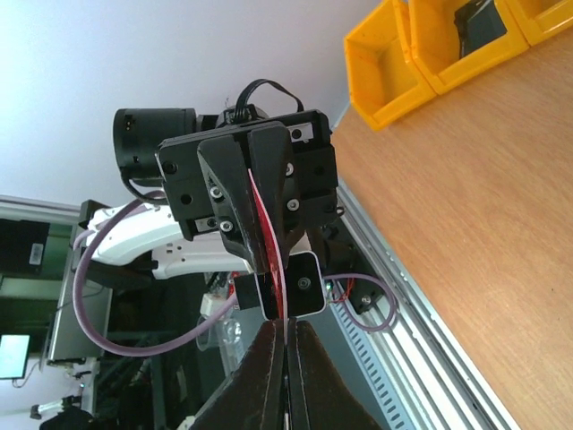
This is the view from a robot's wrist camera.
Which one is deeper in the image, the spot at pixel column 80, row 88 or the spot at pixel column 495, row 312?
Of the spot at pixel column 495, row 312 and the spot at pixel column 80, row 88, the one farther from the camera is the spot at pixel column 80, row 88.

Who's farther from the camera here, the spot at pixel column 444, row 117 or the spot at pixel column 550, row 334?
Of the spot at pixel column 444, row 117 and the spot at pixel column 550, row 334, the one farther from the camera is the spot at pixel column 444, row 117.

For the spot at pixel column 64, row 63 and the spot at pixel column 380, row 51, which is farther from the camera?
Measured from the camera, the farther of the spot at pixel column 64, row 63 and the spot at pixel column 380, row 51 is the spot at pixel column 380, row 51.

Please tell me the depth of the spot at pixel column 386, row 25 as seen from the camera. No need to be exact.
The spot at pixel column 386, row 25 lies at roughly 591 mm from the camera.

